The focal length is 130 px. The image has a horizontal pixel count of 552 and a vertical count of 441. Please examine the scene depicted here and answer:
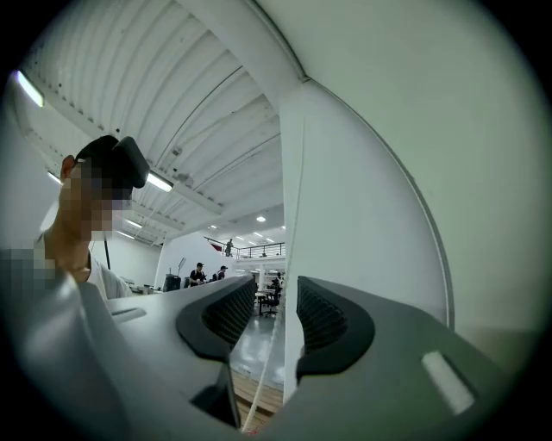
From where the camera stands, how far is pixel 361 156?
18.5cm

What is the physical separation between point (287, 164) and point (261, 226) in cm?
332.8

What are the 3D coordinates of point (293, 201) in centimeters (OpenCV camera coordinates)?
(3.2, -2.4, 23.1)

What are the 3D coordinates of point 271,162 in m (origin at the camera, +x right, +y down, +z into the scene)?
(-0.055, -0.611, 1.431)

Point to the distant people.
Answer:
[199,272]

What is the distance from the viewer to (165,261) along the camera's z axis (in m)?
3.01

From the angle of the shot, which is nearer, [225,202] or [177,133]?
[177,133]

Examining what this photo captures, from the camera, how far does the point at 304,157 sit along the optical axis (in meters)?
0.26

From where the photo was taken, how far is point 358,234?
0.493ft

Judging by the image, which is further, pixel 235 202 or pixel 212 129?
pixel 235 202

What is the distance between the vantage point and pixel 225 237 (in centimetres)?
382.5

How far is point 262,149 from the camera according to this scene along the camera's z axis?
1.28 metres

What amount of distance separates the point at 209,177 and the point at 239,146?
0.66m

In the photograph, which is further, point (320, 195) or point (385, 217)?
point (320, 195)

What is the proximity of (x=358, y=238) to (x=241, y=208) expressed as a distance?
1932 millimetres

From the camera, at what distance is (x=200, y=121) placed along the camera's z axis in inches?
38.08

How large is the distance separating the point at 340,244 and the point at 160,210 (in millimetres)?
3441

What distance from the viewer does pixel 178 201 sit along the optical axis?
2.06m
